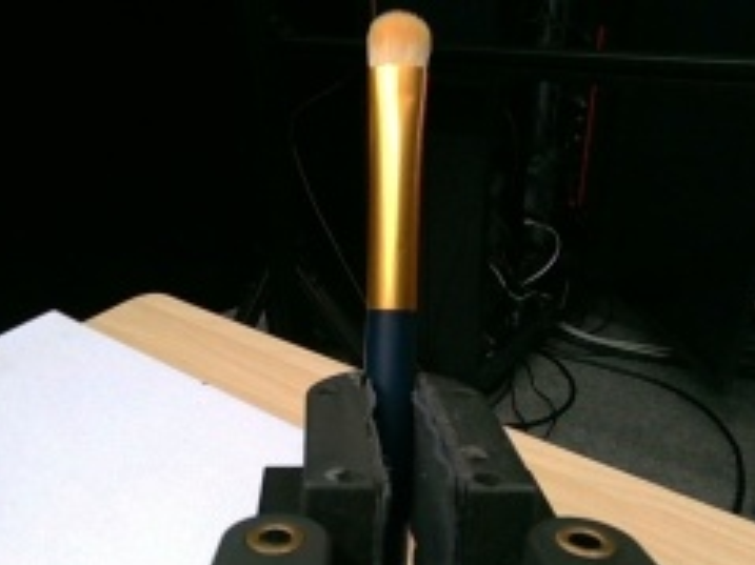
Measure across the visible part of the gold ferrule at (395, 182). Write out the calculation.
Physical size ≈ 2.8 cm
Endpoints: (393, 308), (398, 68)
Size in pixels = sqrt((398 - 393)^2 + (308 - 68)^2) = 240 px
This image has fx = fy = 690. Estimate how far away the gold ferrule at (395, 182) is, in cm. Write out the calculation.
Depth = focal length * physical size / size in pixels = 690 * 2.8 / 240 = 8.0 cm
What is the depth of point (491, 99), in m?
1.256
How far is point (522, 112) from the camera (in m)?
1.483
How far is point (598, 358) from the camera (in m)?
1.670
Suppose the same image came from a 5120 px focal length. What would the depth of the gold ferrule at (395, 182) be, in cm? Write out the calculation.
Depth = focal length * physical size / size in pixels = 5120 * 2.8 / 240 = 59.7 cm
